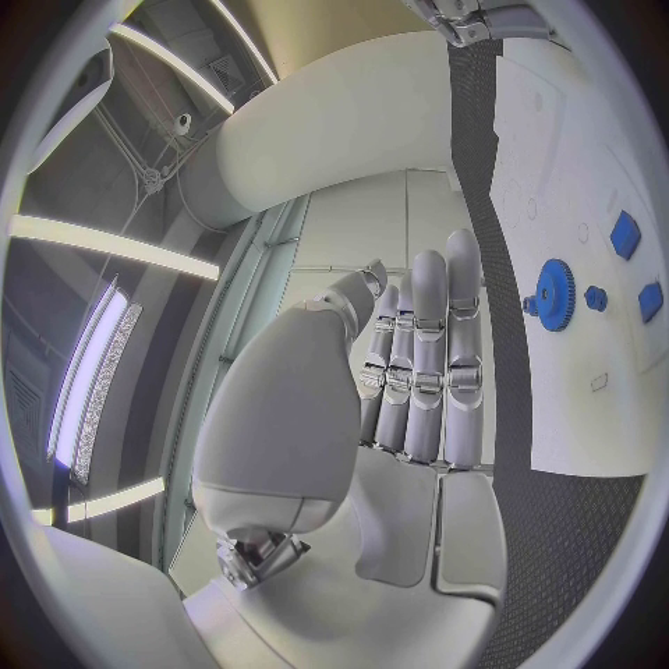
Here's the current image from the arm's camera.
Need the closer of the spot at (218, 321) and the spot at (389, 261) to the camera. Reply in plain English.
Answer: The spot at (389, 261) is closer to the camera.
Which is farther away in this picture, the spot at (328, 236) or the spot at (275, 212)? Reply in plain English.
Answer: The spot at (275, 212) lies farther out.
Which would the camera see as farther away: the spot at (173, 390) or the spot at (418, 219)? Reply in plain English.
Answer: The spot at (173, 390) is deeper.
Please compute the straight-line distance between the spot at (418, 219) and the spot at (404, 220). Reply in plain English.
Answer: Somewhere around 0.10m.
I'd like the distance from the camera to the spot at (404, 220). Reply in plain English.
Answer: Its depth is about 1.22m.
